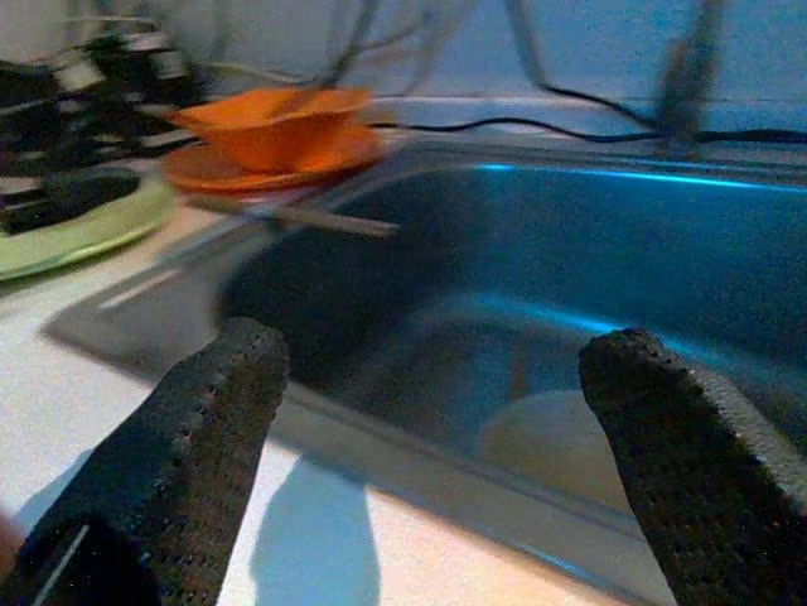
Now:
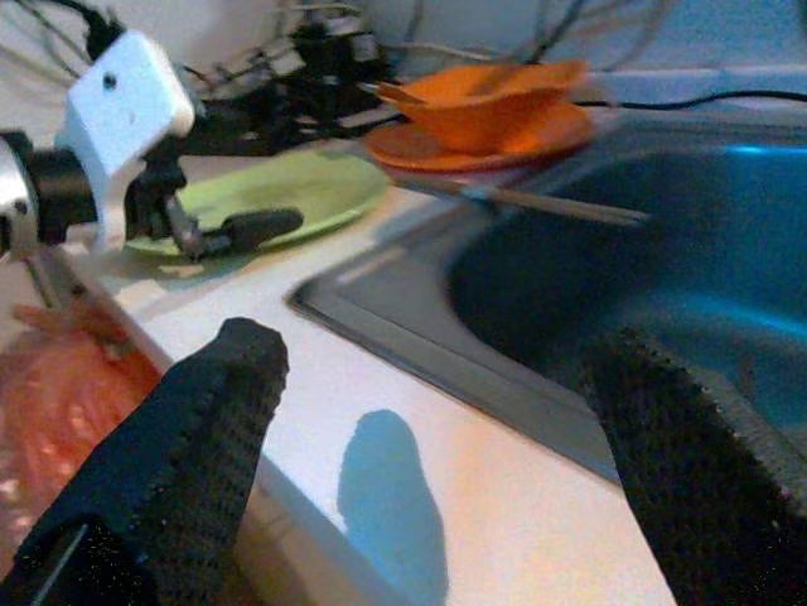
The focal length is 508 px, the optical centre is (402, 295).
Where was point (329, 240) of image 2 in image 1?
[105, 264]
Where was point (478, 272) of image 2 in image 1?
[262, 286]
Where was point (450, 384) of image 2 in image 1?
hidden
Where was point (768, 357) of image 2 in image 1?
[537, 343]
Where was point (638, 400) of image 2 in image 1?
on the gripper
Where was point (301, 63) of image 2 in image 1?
[100, 78]
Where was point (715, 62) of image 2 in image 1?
[481, 93]
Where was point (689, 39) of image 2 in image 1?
[459, 72]
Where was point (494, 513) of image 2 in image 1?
hidden
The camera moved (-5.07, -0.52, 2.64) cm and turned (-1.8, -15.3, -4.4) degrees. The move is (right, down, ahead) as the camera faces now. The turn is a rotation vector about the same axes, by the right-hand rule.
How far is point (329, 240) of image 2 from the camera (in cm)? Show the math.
In image 1: (105, 264)
Lens distortion: small
Without the rotation = (105, 264) rotated by (1.8, 15.3, 4.4) degrees = (268, 237)
Disparity in x = 268 - 329 = -61 px
Pixels from centre = 268 - 402 = -134 px
Depth = (focal length * move right - pixels from centre * move ahead) / disparity = (508 * (-5.07) - (-134) * 2.64) / (-61) = (-2575.56 - (-353.76)) / (-61) = -2221.8 / (-61) = 36.4 cm
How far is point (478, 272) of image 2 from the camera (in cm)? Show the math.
In image 1: (262, 286)
Lens distortion: small
Without the rotation = (262, 286) rotated by (1.8, 15.3, 4.4) degrees = (402, 265)
Disparity in x = 402 - 478 = -76 px
Pixels from centre = 402 - 402 = 0 px
Depth = (focal length * move right - pixels from centre * move ahead) / disparity = (508 * (-5.07) - 0 * 2.64) / (-76) = (-2575.56 - 0) / (-76) = -2575.56 / (-76) = 33.9 cm
